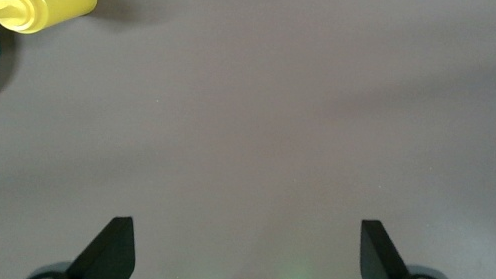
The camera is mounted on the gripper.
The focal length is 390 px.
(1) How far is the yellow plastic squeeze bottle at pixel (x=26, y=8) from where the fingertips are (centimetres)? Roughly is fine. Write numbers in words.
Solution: thirty-two centimetres
